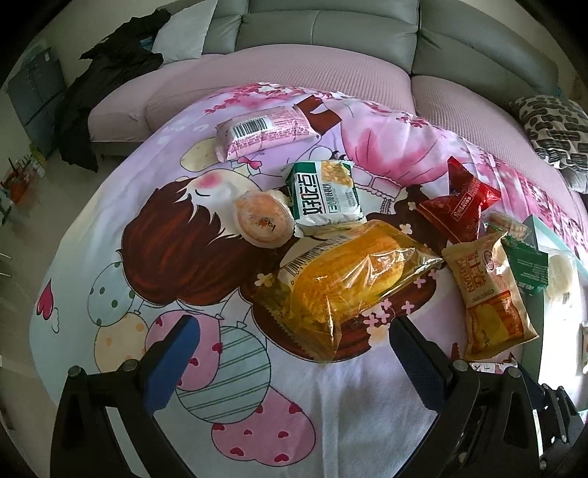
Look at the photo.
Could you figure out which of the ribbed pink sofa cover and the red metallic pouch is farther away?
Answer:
It's the ribbed pink sofa cover.
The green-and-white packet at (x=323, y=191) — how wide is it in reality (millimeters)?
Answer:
Somewhere near 53 mm.
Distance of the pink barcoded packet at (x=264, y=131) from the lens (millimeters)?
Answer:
Close to 192 mm.
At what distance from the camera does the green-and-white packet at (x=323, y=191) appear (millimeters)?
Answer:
It's roughly 171 mm from the lens.
